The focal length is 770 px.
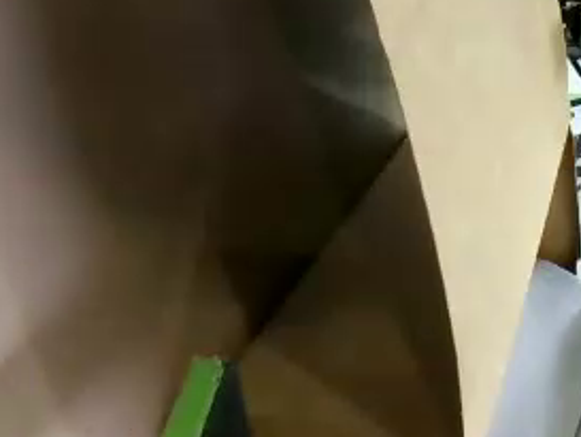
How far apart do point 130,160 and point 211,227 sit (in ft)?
0.141

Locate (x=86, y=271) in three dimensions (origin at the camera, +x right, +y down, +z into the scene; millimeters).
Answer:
(-50, 14, 186)

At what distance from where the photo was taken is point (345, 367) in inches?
8.67

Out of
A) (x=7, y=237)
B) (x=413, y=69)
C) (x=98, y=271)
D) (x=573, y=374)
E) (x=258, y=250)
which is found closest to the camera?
(x=413, y=69)

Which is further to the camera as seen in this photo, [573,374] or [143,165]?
[573,374]

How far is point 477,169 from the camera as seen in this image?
174 millimetres

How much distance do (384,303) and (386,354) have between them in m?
0.028

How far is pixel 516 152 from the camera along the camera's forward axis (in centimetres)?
21.6

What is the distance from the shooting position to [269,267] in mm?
267

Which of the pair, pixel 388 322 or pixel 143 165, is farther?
pixel 388 322

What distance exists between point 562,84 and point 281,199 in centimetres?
14.4

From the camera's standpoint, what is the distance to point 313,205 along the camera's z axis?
296 millimetres

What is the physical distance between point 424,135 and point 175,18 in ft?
0.343

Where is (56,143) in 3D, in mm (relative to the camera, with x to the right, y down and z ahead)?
(-55, -17, 176)

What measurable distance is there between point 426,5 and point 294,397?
0.116m

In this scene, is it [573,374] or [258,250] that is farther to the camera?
[573,374]

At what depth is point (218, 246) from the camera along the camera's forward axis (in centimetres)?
23.9

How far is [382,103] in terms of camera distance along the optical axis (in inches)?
14.08

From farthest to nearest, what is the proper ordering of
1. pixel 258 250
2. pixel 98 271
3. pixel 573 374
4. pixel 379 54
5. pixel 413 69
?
pixel 379 54 → pixel 573 374 → pixel 258 250 → pixel 98 271 → pixel 413 69

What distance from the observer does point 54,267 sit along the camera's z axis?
0.176 meters

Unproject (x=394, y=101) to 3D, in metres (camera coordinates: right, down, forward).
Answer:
(0.051, -0.057, 0.373)

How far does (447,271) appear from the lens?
5.86 inches

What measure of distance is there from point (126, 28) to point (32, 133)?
0.148 feet
